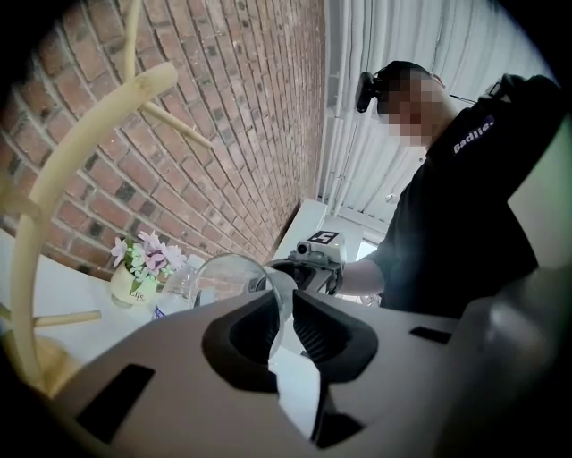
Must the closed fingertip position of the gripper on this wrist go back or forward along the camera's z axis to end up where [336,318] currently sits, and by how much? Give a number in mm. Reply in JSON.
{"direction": "back", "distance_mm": 50}

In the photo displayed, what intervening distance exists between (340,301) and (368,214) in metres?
3.246

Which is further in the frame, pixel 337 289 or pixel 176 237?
pixel 176 237

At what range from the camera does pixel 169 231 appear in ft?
1.173

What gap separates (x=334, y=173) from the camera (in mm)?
1814

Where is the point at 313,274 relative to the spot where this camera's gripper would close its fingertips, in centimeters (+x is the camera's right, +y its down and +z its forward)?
(3.3, 1.7, 8.1)

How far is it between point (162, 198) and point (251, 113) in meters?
0.464

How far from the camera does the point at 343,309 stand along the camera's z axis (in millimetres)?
68

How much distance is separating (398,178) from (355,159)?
2.893 feet

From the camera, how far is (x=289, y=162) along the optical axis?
3.082 ft

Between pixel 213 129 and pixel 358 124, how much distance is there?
4.858 ft

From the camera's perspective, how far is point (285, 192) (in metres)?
1.113

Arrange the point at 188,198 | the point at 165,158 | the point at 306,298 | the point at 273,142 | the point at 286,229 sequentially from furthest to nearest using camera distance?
the point at 286,229
the point at 273,142
the point at 188,198
the point at 165,158
the point at 306,298

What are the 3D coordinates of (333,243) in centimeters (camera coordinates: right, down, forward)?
(8.6, 3.1, 23.1)

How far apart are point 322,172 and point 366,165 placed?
72.8 centimetres

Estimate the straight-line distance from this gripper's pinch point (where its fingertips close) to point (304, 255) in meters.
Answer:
0.136

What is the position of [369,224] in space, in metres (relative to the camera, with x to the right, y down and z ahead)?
(1.844, -0.032, 2.687)

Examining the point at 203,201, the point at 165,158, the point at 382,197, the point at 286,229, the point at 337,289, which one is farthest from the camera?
the point at 382,197

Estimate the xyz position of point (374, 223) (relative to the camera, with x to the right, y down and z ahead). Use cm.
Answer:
(199.3, -7.2, 269.3)

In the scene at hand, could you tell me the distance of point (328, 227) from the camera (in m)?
2.753

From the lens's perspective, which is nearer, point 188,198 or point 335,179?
point 188,198

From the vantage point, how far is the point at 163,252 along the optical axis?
0.259 metres

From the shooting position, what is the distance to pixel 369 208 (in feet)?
8.538

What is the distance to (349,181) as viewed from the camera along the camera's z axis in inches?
70.96

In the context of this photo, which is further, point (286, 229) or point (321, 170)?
point (321, 170)

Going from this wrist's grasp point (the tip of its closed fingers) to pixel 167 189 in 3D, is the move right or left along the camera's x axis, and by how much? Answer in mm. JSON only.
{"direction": "left", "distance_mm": 346}

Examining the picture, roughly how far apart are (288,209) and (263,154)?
0.728 m
